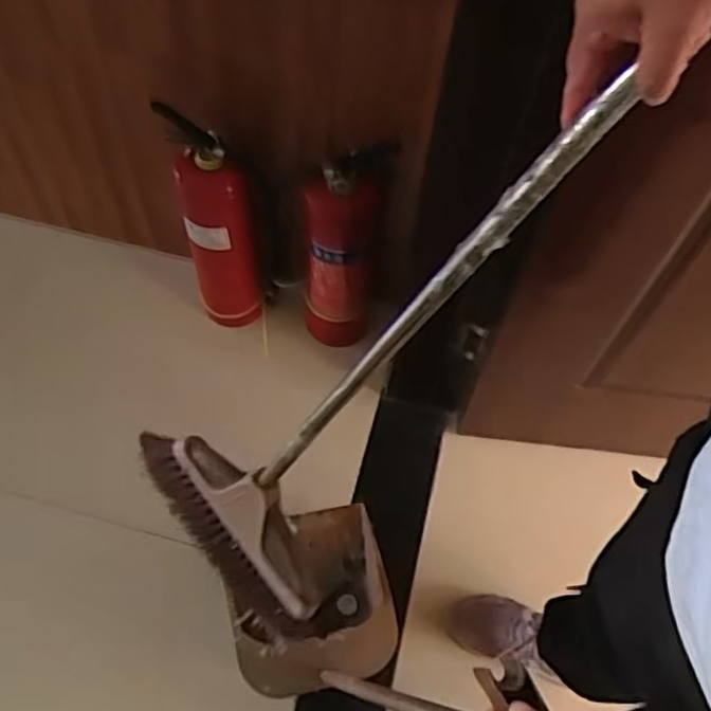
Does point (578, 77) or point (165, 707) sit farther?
point (165, 707)

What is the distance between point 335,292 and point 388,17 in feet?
1.575

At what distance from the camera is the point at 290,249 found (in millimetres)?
1257

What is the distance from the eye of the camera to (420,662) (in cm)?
117.4

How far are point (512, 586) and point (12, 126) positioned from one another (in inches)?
50.21

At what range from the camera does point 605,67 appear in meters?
0.416

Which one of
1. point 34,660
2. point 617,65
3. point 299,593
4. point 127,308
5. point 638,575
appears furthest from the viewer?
point 127,308

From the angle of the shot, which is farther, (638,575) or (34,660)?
(34,660)

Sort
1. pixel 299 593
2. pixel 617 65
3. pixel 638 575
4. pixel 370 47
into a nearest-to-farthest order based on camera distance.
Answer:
1. pixel 617 65
2. pixel 638 575
3. pixel 299 593
4. pixel 370 47

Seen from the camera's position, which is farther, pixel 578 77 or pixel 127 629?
pixel 127 629

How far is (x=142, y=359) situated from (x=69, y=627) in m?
0.550

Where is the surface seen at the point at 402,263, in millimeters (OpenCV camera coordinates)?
(84, -164, 1249)

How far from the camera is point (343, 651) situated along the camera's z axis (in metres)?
1.030

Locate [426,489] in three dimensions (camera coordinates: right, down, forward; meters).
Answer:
(0.131, 0.246, 1.285)

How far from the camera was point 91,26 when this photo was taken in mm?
1144

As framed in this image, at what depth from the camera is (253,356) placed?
57.98 inches

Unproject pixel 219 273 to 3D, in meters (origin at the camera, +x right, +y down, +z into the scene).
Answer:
(-0.250, -0.151, 1.286)

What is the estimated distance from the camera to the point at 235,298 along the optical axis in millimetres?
1349

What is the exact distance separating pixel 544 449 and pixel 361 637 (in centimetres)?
50.1

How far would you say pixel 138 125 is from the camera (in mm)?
1415

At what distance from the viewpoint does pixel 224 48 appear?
4.028 feet

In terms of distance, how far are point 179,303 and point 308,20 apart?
0.593m

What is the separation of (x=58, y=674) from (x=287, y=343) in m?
0.720
